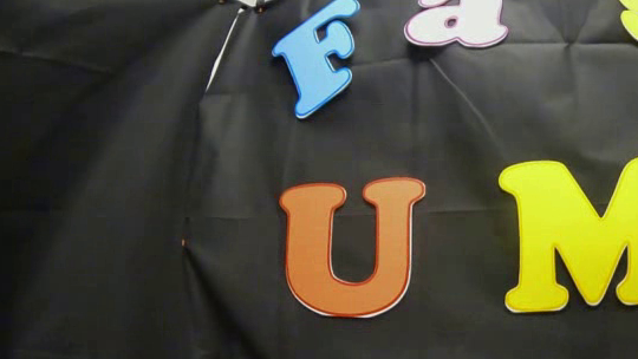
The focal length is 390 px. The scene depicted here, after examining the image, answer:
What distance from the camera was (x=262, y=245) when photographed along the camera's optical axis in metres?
0.787

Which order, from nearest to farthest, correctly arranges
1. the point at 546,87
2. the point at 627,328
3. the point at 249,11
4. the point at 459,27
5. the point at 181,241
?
1. the point at 627,328
2. the point at 546,87
3. the point at 459,27
4. the point at 181,241
5. the point at 249,11

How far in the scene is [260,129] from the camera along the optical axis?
0.875m

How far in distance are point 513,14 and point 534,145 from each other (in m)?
0.357

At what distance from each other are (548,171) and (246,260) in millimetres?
634

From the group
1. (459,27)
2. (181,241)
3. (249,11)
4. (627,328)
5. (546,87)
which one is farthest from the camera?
(249,11)

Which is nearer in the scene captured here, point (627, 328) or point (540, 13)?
point (627, 328)

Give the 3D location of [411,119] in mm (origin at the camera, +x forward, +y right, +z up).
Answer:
(701, 172, 132)

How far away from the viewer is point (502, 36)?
0.645 meters

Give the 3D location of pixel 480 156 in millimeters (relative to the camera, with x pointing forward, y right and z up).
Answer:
(601, 274, 49)

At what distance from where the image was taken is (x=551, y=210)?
0.508 m

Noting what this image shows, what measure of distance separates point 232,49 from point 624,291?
3.714 ft

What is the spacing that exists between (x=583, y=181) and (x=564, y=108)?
15.9cm

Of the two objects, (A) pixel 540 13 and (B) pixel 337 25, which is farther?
(B) pixel 337 25

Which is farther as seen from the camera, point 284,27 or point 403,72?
point 284,27

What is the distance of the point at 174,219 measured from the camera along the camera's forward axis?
84.5 centimetres

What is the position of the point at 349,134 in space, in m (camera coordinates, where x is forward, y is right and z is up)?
(0.763, 0.058, 0.104)

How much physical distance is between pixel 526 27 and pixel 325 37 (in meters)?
0.466

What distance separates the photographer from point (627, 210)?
0.438 m

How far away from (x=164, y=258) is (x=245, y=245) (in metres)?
0.206

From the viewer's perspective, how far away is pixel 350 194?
0.718 meters

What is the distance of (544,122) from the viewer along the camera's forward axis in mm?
553

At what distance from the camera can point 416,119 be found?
2.280ft
